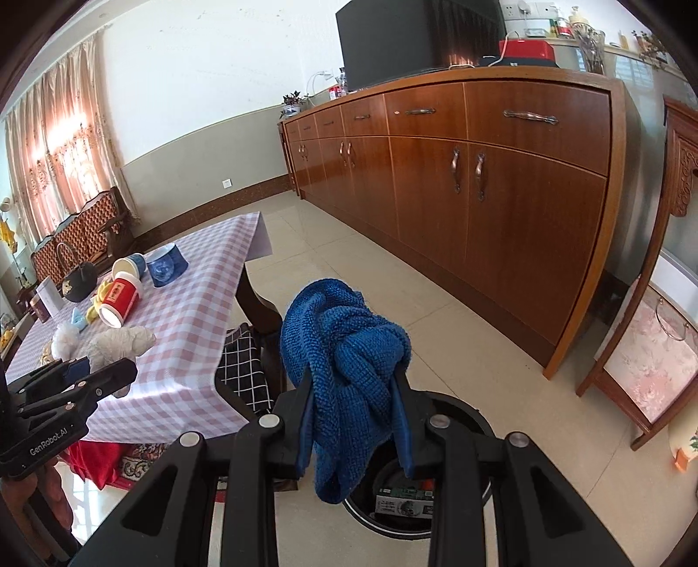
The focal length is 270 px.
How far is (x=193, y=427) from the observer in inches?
10.43

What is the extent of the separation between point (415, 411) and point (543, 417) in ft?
2.319

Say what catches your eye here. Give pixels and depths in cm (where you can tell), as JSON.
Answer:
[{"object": "knotted blue knit rag", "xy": [345, 362], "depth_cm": 10.7}, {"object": "white rag", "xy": [118, 343]}]

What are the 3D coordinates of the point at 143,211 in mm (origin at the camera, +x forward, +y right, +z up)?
(2068, -2186, 944)

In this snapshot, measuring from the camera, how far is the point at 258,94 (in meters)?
2.000

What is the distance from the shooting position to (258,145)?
230.1cm

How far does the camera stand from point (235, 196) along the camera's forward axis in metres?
2.490

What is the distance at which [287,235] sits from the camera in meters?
1.682

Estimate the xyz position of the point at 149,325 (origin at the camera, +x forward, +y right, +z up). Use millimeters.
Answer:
(311, -297, -35)

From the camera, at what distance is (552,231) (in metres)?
0.471

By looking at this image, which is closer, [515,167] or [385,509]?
[385,509]

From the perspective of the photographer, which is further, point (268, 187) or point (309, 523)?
point (268, 187)

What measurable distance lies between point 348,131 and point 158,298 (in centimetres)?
111.7

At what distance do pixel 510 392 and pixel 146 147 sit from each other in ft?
10.732

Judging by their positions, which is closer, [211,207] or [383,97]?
[383,97]

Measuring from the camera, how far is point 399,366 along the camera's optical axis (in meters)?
0.113

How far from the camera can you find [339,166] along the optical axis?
1.350m

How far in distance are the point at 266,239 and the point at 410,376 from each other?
0.554 metres
